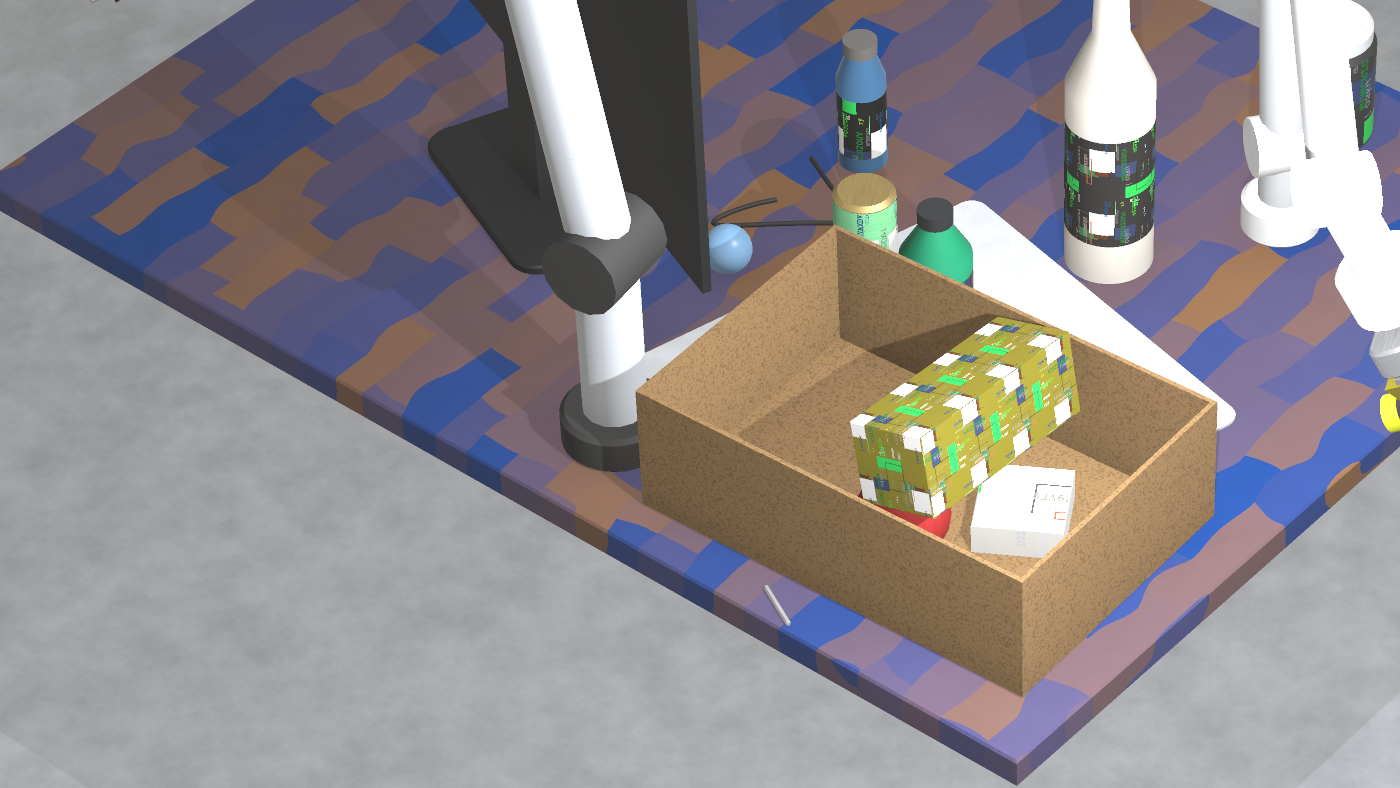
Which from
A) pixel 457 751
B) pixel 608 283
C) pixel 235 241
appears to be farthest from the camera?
pixel 457 751

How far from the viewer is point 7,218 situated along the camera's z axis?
19.813 feet

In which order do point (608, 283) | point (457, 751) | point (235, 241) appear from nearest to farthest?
point (608, 283) → point (235, 241) → point (457, 751)

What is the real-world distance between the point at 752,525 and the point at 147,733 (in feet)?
4.581

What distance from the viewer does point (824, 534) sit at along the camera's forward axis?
409.3 cm

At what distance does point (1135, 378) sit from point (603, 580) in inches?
57.45

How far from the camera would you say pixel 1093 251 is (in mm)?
4401

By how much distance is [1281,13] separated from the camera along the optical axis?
4.315m

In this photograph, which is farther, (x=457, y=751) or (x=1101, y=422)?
(x=457, y=751)

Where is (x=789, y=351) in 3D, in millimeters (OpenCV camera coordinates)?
(74, -35, 4314)

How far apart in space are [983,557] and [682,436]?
259mm

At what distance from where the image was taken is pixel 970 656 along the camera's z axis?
4.056m

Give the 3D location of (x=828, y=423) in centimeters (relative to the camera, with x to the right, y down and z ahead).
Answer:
(10.5, 2.4, 429.1)

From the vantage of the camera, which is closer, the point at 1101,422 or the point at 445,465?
the point at 1101,422

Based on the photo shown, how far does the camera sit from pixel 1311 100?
3923 millimetres

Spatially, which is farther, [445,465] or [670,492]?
[445,465]

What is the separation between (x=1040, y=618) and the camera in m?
4.012

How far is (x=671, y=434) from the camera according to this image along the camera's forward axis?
13.623 ft

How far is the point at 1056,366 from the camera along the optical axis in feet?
13.573

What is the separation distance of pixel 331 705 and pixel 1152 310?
1.323 metres

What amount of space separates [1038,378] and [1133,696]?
4.239ft

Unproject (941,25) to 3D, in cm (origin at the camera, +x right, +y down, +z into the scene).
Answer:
(21.8, -33.2, 470.7)

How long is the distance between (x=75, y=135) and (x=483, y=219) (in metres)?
0.398
